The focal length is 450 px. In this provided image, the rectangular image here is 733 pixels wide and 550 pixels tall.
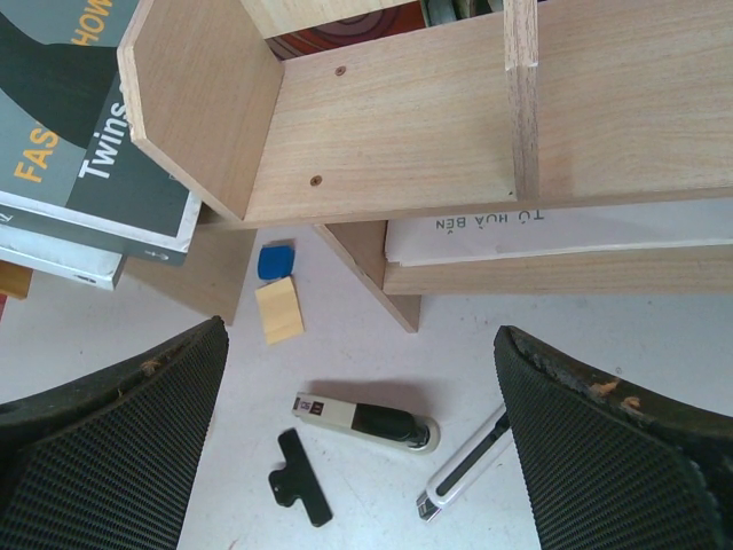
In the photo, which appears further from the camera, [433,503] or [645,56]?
[433,503]

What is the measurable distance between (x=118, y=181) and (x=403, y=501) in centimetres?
36.5

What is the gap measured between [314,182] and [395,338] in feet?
0.831

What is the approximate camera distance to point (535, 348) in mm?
118

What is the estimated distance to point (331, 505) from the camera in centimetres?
45.4

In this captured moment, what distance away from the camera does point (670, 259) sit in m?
0.315

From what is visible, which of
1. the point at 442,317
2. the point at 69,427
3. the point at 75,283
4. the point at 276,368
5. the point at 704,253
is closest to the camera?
the point at 69,427

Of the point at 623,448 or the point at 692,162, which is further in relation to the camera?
the point at 692,162

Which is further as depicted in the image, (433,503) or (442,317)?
(442,317)

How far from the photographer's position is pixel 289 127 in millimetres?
324

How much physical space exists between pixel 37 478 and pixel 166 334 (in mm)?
606

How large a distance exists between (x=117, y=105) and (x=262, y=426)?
366 millimetres

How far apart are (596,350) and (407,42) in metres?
0.318

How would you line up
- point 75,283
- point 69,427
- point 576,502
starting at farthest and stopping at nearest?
point 75,283
point 576,502
point 69,427

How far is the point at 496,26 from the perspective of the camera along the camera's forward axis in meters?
0.290

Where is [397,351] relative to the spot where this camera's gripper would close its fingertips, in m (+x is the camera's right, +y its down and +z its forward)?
(0.037, 0.060, 0.346)

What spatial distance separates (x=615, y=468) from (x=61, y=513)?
0.303 feet

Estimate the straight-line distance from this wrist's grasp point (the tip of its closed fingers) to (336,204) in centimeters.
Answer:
14.7

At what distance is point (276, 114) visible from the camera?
33.5 cm

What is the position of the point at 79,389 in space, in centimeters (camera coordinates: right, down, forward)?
(-5.5, 2.1, 8.7)

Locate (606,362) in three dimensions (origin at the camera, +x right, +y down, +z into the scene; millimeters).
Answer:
(224, 77, 418)

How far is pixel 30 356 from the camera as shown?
2.321 feet

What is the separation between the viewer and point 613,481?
80mm

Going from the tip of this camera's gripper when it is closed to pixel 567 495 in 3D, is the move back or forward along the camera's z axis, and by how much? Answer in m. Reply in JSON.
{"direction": "back", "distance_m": 0.052}

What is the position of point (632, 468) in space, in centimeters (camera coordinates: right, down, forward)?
(4.4, 3.1, 7.4)

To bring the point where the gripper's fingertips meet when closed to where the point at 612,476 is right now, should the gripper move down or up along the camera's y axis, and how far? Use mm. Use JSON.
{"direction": "down", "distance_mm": 18}

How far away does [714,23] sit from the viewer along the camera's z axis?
0.235 meters
